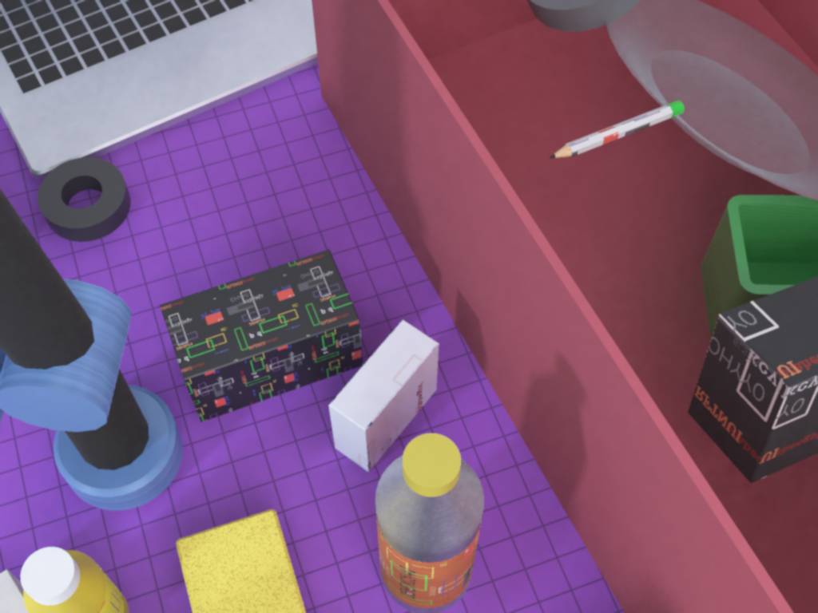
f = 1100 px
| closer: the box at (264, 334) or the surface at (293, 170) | The box at (264, 334). |
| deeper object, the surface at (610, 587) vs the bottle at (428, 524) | The surface at (610, 587). |
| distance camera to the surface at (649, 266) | 842 millimetres. |
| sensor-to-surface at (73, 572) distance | 622 millimetres. |
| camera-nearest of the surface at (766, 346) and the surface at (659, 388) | The surface at (766, 346). |
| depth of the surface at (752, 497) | 751 millimetres. |
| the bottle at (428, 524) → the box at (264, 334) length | 210 millimetres. |
